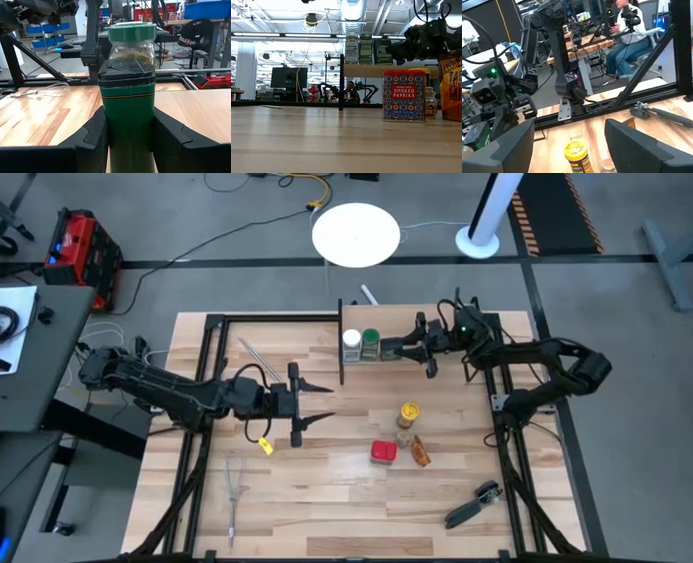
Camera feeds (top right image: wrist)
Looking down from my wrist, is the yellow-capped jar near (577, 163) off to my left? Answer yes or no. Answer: No.
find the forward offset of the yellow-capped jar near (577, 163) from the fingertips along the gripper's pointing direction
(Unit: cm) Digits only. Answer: 18.9
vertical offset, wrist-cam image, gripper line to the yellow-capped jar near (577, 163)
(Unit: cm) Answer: down by 19.2
